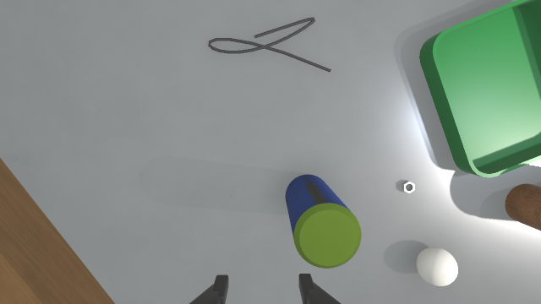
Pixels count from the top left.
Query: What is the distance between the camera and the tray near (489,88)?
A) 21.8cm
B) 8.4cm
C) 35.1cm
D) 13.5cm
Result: C) 35.1cm
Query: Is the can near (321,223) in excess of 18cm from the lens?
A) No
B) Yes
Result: B) Yes
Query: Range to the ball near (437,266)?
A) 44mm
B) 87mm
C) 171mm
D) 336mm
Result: D) 336mm
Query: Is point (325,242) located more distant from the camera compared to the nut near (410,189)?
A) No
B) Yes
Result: A) No
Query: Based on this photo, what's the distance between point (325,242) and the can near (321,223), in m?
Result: 0.016m
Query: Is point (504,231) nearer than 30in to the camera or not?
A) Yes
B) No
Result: A) Yes
